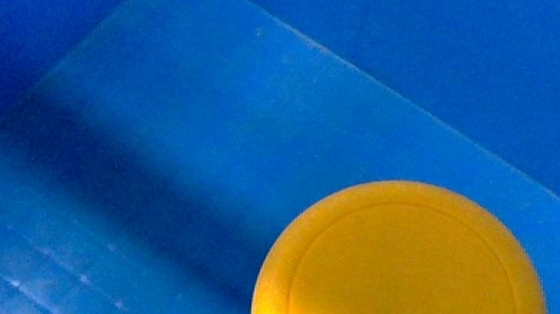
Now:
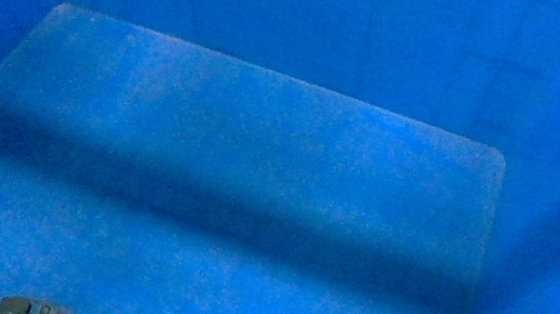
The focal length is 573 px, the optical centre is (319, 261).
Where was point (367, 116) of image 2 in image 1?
out of view
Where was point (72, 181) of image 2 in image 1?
[153, 244]
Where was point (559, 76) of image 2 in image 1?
out of view
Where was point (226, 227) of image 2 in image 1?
out of view
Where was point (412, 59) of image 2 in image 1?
out of view
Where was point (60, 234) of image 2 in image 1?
out of view
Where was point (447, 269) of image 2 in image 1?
out of view
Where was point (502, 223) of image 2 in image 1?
out of view
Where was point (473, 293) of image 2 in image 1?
out of view
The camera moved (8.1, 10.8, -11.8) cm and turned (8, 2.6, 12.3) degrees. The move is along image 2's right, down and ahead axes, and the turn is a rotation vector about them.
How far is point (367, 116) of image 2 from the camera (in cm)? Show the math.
Match in image 1: out of view, so can't triangulate
Depth by eye ≈ 44.4 cm
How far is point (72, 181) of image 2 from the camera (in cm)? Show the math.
Match in image 1: (153, 244)
Lens distortion: small
Without the rotation = (153, 244) rotated by (-8, -2.6, -12.3) degrees = (132, 364)
Disparity in y = 364 - 181 = 183 px
Pixels from centre = 364 - 261 = 103 px
Depth = (focal length * move down - pixels from centre * move ahead) / disparity = (573 * 10.8 - 103 * (-11.8)) / 183 = (6188.4 - (-1215.4)) / 183 = 7403.8 / 183 = 40.5 cm
